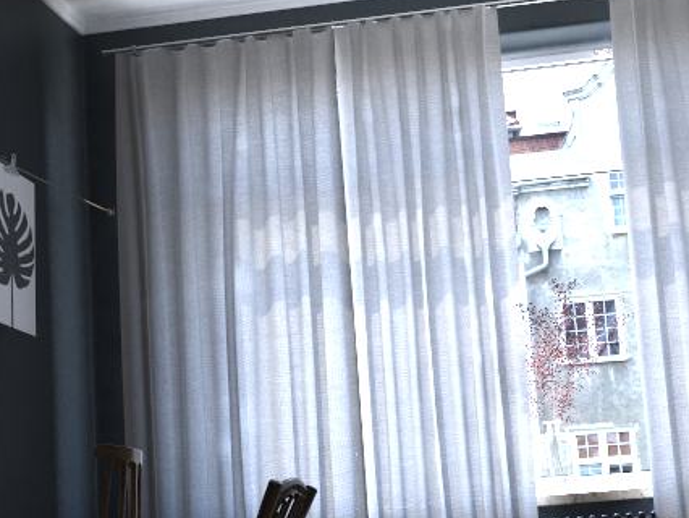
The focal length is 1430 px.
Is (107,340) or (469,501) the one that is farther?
(107,340)

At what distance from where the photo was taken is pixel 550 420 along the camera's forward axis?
5.76m

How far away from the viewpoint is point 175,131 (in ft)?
19.5

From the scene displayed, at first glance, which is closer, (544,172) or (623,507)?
(623,507)

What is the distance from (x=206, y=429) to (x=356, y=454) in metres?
0.61

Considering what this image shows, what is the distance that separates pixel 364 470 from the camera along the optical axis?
5452 millimetres

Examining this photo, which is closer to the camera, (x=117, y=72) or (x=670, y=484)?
(x=670, y=484)

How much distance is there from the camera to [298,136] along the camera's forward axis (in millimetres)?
5847

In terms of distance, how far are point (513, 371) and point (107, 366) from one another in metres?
1.71

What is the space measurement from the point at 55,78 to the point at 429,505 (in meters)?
2.30

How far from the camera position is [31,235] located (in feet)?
17.2

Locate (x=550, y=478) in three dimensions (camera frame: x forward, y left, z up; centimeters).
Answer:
(548, -80, -85)

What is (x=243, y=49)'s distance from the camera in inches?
235

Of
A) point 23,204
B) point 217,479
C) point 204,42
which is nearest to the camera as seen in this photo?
point 23,204

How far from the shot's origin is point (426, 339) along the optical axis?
18.0ft

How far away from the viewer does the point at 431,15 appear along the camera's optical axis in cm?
578

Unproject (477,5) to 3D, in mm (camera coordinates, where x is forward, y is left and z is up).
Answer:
(5690, -529, 1000)

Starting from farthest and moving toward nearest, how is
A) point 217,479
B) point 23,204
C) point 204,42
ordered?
point 204,42
point 217,479
point 23,204

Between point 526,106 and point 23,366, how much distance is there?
91.0 inches

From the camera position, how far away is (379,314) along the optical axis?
18.2 ft

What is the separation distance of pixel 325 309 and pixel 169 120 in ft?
3.36

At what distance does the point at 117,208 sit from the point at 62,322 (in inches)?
20.4

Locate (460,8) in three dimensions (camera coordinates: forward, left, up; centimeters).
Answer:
(574, -46, 100)
